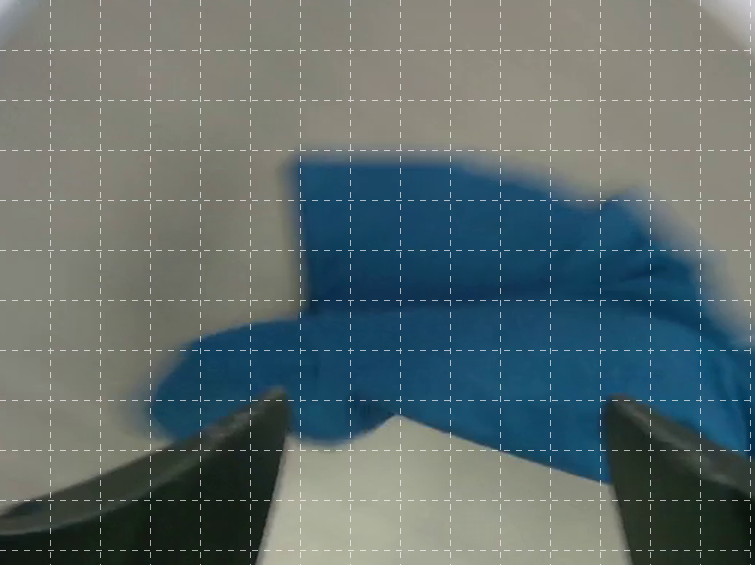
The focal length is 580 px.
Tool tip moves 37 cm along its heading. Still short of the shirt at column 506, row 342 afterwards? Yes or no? No
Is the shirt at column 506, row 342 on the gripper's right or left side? Right
